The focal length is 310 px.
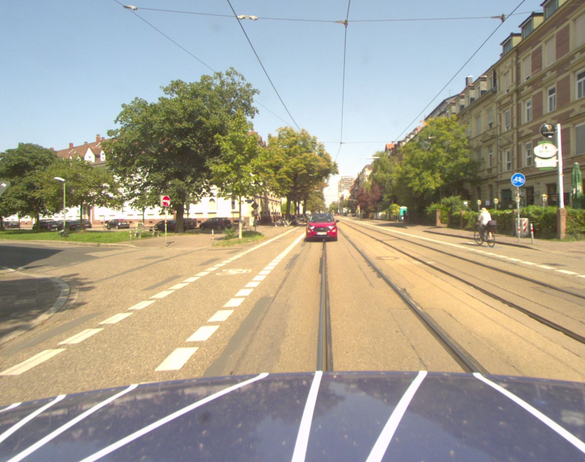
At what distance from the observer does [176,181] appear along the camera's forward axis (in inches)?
898

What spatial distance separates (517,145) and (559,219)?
601 inches

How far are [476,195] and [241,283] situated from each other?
33593 mm

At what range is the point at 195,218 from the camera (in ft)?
139

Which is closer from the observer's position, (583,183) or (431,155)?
(583,183)

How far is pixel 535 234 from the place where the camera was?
14942 millimetres

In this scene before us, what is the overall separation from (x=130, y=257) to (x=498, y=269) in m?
14.2

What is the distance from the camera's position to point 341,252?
13.2m

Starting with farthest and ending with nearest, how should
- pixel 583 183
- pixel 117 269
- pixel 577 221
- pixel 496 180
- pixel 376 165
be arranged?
pixel 376 165 > pixel 496 180 > pixel 583 183 > pixel 577 221 > pixel 117 269

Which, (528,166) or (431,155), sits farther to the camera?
(431,155)

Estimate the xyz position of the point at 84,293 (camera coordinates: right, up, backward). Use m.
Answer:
(-4.97, -1.49, -8.04)

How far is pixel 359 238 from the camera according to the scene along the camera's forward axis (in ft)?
63.6

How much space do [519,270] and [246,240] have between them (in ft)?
44.8

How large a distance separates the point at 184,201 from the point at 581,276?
2308cm

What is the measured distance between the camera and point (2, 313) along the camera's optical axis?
6547 mm

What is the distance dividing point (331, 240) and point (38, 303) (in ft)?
45.6

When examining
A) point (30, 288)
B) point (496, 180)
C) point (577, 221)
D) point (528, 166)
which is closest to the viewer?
point (30, 288)

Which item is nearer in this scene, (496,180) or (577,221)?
(577,221)

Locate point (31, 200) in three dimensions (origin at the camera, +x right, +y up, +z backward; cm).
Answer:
(-2522, 302, -3254)

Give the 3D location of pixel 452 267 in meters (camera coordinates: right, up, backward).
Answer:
(4.78, -1.07, -8.76)

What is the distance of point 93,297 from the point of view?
7.61 metres

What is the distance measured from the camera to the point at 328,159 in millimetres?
36836

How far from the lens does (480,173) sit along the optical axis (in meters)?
31.4
